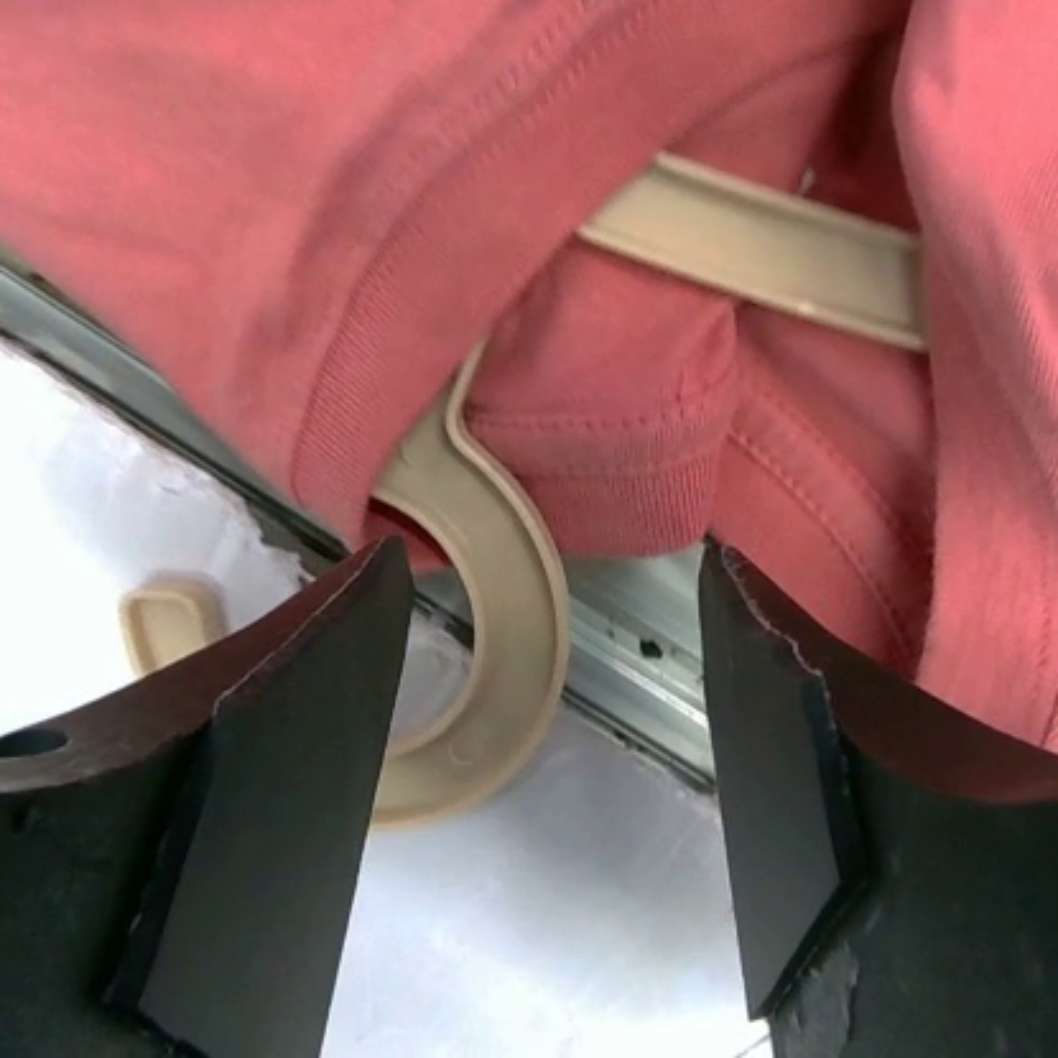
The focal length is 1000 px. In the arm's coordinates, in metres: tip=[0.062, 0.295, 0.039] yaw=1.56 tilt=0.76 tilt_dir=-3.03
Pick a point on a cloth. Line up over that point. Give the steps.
Cloth: pixel (297, 95)
Spot straight below the gripper: (564, 553)
Offset right in the image: about -0.038 m
Offset up in the image: about 0.069 m
Image right, in the arm's axes = (cos(yaw), sin(yaw)) = (cos(1.56), sin(1.56)) = (0.011, 1.000)
Image up, in the arm's axes = (-sin(yaw), cos(yaw)) = (-1.000, 0.011)
Move = offset right * image right + offset up * image up = -0.038 * (0.011, 1.000) + 0.069 * (-1.000, 0.011) = (-0.069, -0.037) m
Target = tip + move = (0.062, 0.295) + (-0.069, -0.037) = (-0.007, 0.258) m
Length of the move = sqrt((-0.069)^2 + (-0.037)^2) = 0.078 m
Already lined up (within 0.02 m)? 0.078 >= 0.02, so no
